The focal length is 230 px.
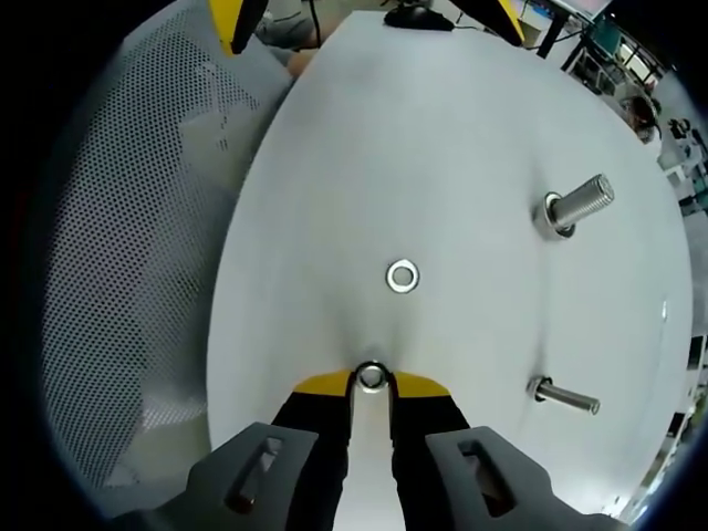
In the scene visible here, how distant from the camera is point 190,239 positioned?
0.424 ft

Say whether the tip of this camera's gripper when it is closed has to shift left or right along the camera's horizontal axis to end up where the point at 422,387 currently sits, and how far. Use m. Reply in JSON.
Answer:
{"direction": "right", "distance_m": 0.020}

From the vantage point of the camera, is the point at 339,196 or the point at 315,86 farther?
the point at 315,86

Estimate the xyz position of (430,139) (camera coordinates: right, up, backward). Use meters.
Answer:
(0.050, 0.095, -0.147)

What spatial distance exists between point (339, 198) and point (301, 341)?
0.286ft

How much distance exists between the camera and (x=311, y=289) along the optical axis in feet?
0.425

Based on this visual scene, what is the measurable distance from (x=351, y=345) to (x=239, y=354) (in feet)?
0.229

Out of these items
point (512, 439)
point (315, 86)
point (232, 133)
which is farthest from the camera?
point (315, 86)

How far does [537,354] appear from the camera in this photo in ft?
0.385

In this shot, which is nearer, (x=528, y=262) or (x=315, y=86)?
(x=528, y=262)

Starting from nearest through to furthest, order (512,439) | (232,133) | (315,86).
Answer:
(512,439), (232,133), (315,86)

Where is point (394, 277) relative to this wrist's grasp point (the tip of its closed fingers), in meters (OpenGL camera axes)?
(0.014, 0.058, -0.004)

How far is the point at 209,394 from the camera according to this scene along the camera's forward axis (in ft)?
0.387

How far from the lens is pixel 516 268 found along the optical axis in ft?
0.421

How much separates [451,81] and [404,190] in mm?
152

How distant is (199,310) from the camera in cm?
14.0

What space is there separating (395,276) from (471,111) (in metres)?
0.163

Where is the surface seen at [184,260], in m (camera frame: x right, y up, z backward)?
(-0.121, 0.007, -0.127)

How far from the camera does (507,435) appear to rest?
0.107m

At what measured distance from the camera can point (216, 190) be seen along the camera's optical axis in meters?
0.140

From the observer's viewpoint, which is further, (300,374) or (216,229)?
(216,229)

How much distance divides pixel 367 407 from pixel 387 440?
0.027 meters

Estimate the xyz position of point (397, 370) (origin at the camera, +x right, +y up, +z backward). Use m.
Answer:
(0.019, -0.055, -0.120)

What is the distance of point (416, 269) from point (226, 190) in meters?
0.144

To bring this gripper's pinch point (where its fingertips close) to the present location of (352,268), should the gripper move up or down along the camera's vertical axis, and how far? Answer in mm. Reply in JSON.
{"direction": "up", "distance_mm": 63}

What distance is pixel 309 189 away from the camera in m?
0.141

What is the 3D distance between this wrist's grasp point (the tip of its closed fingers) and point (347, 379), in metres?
0.038
